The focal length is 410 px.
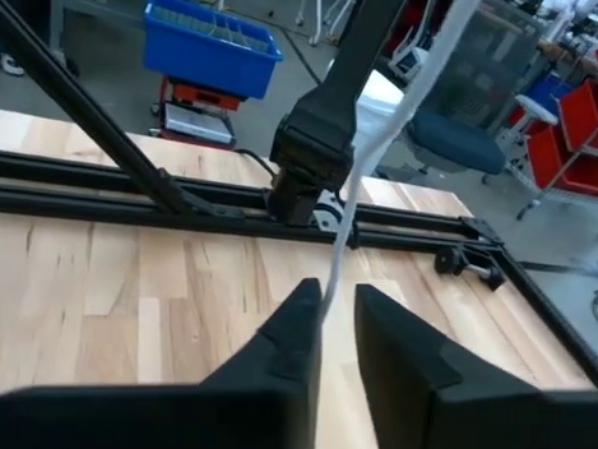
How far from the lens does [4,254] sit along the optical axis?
1.153 ft

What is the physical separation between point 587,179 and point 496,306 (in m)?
2.834

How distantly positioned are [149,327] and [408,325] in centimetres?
31.7

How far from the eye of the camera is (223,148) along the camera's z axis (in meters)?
1.939

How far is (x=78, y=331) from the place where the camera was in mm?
325

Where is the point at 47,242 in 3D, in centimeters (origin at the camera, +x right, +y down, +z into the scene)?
(-23.0, 1.7, 37.6)

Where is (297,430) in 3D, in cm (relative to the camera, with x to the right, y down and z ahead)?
(0.0, 2.3, 4.5)

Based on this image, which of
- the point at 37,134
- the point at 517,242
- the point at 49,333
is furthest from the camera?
the point at 517,242

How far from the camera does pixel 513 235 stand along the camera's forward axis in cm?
256.1

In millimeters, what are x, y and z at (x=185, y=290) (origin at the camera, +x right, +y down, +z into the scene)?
(-108, 63, 393)

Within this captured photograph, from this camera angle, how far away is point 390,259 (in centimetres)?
55.3

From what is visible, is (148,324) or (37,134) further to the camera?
(37,134)

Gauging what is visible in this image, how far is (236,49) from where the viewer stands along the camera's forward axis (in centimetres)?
166.7

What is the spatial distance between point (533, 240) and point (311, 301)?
2.945 metres

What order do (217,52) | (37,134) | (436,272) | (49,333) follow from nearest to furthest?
(49,333) < (37,134) < (436,272) < (217,52)

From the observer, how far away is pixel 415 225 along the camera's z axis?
62.3 cm

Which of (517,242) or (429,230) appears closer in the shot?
(429,230)

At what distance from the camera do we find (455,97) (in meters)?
2.147

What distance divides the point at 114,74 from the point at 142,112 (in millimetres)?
389

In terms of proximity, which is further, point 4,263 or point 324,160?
point 324,160

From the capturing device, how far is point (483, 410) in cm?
4.7

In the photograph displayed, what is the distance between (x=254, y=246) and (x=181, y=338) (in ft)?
0.493

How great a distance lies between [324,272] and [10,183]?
0.339 metres
